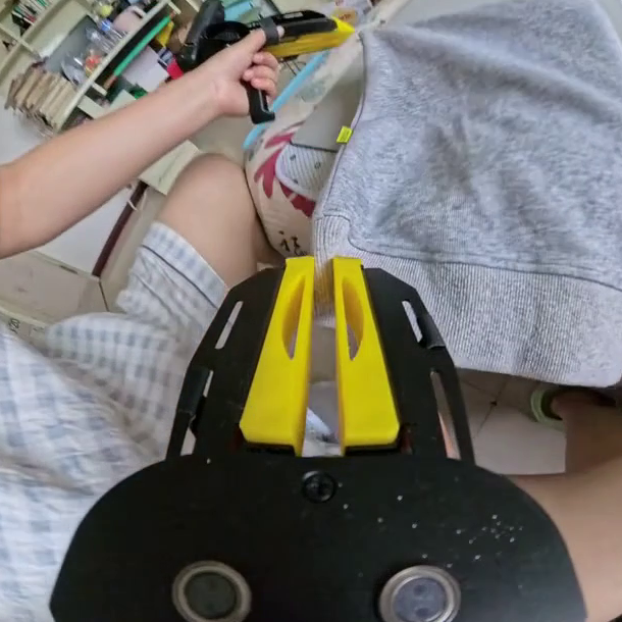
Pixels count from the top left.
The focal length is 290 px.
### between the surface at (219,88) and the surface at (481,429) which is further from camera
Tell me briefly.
Probably the surface at (481,429).

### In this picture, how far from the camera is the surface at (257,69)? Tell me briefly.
About 253 mm from the camera.

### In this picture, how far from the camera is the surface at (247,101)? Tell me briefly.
Looks like 276 mm.

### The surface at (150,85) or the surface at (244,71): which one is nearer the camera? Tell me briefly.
Going with the surface at (244,71).

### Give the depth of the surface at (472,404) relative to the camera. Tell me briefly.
I'd estimate 592 mm.

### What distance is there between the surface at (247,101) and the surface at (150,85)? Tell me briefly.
Roughly 1906 mm.

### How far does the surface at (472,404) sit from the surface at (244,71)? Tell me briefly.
Somewhere around 755 mm.

